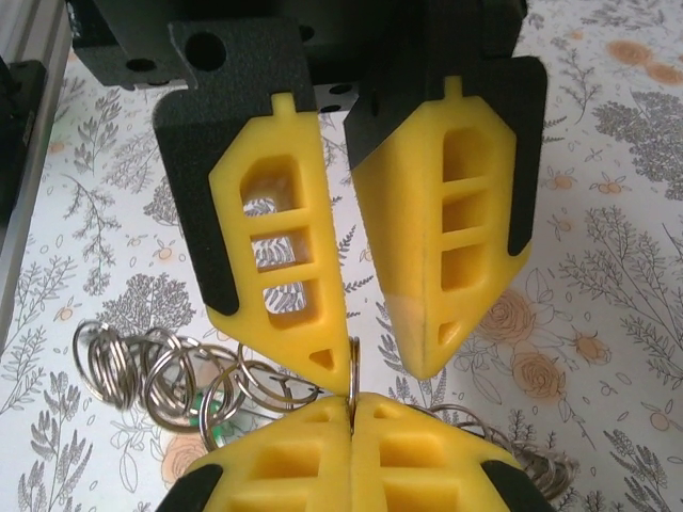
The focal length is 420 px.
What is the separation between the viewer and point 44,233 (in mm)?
307

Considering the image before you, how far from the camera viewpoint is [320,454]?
67mm

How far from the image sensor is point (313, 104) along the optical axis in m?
0.073

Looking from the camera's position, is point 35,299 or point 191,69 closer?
point 191,69

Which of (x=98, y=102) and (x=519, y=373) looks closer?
(x=519, y=373)

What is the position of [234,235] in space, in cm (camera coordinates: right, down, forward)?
(-2.0, -0.4, 7.5)

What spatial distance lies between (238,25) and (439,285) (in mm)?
63

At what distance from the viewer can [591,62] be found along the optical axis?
15.63 inches

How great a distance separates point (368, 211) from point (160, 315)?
0.199m

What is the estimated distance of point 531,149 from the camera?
8.6 centimetres

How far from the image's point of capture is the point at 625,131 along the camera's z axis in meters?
0.344

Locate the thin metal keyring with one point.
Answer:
(353, 368)

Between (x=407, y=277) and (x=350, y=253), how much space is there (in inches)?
7.45

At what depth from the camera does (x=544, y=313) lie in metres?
0.260

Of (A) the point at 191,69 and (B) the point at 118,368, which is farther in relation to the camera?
(B) the point at 118,368

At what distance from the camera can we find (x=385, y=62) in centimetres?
9.3

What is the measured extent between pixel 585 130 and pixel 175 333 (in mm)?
355

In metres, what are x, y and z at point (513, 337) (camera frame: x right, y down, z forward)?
(0.103, 0.050, 0.252)
